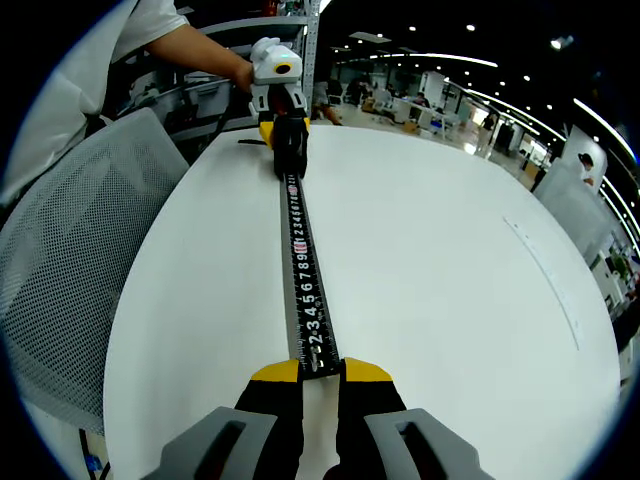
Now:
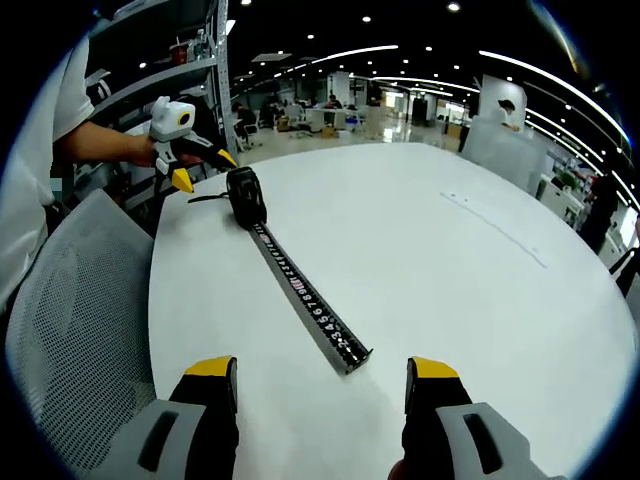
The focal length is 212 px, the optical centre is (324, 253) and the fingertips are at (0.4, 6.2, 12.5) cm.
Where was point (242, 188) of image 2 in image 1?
[286, 134]
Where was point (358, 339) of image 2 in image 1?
[335, 342]
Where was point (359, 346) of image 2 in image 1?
[333, 351]
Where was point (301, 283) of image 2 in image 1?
[306, 247]
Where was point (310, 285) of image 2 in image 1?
[314, 252]
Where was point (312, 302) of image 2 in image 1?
[306, 273]
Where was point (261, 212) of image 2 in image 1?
[301, 164]
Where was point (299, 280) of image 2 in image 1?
[305, 243]
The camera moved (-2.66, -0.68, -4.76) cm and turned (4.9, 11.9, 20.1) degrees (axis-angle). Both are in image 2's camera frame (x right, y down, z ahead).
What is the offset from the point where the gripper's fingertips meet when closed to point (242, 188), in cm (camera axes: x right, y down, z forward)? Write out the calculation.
Same point in image 1: (286, 134)
Lens distortion: noticeable, but triangulation still works here
With the camera's turn undone = (286, 134) rotated by (-4.9, -11.9, -20.1) degrees = (203, 177)
Parallax in x = 203 − 242 = -39 px
Pixels from centre = 203 − 324 = -121 px
Depth = (focal length × move right − pixels from centre × move ahead) / parallax = (212 × (-2.66) − (-121) × (-4.76)) / (-39) = (-563.92 − 575.96) / (-39) = -1139.88 / (-39) = 29.2 cm
Right of the camera ≈ -12.3 cm
Down from the camera ≈ -9.7 cm
From the fingertips = (right, down, depth) − fingertips = (-12.3, -9.7, 29.2) − (0.4, 6.2, 12.5) = (-12.7, -15.9, 16.7) cm
Between the fingers? no
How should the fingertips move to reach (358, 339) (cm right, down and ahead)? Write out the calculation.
Same point in image 1: (335, 342)
Lens distortion: small
With the camera's turn undone = (335, 342) rotated by (-4.9, -11.9, -20.1) degrees = (326, 361)
Parallax in x = 326 − 358 = -32 px
Pixels from centre = 326 − 324 = 2 px
Depth = (focal length × move right − pixels from centre × move ahead) / parallax = (212 × (-2.66) − 2 × (-4.76)) / (-32) = (-563.92 − (-9.52)) / (-32) = -554.4 / (-32) = 17.3 cm
Right of the camera ≈ 3.0 cm
Down from the camera ≈ 7.6 cm
From the fingertips = (right, down, depth) − fingertips = (3.0, 7.6, 17.3) − (0.4, 6.2, 12.5) = (2.6, 1.4, 4.8) cm
Between the fingers? no
